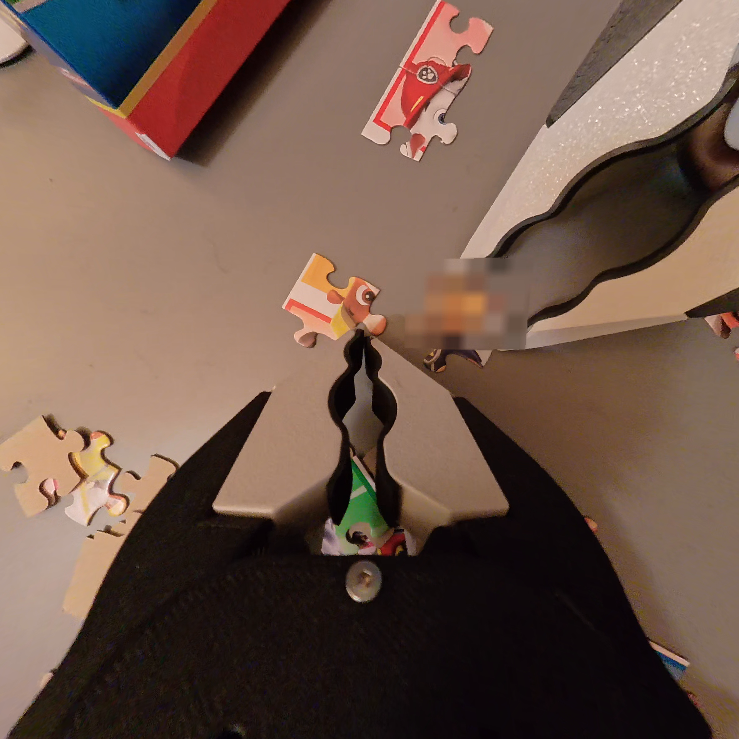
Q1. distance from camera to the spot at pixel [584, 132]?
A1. 9.5 cm.

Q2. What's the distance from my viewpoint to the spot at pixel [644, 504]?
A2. 14.7 cm.

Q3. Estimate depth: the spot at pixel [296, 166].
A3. 15.9 cm.

